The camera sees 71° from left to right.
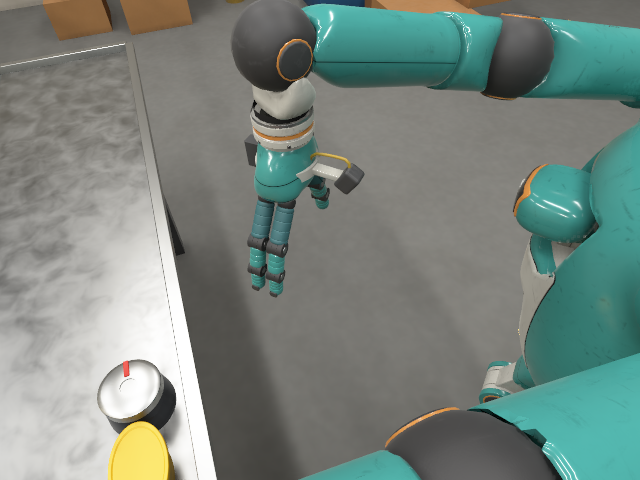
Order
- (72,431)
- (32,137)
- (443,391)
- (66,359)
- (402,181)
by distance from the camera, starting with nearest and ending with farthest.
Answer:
1. (72,431)
2. (66,359)
3. (32,137)
4. (443,391)
5. (402,181)

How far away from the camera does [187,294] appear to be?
1.903m

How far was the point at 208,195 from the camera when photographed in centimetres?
232.2

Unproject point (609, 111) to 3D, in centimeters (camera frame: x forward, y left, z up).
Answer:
(269.3, -172.2, 76.4)

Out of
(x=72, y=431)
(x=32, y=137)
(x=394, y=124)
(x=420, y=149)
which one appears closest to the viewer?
(x=72, y=431)

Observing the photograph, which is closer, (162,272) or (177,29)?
(162,272)

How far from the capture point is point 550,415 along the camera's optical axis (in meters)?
0.212

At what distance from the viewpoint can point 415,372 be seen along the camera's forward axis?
5.349ft

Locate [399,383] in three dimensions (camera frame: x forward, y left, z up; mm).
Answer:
(1605, -282, -508)

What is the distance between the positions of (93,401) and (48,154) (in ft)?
2.397

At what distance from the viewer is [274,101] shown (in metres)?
0.395

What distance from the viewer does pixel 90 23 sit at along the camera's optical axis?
365.5 cm

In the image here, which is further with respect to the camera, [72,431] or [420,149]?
[420,149]

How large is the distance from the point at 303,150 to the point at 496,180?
82.81 inches

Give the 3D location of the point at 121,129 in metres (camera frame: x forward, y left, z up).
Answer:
(1.217, 0.533, 0.297)

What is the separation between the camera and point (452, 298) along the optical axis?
1839 mm

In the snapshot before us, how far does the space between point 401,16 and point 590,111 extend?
2.803 m

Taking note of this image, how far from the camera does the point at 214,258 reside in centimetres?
203.2

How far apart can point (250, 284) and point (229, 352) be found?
1.056 feet

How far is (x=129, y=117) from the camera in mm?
1256

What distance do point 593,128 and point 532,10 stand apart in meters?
1.690

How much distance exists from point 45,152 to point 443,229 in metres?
1.593

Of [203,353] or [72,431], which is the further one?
[203,353]
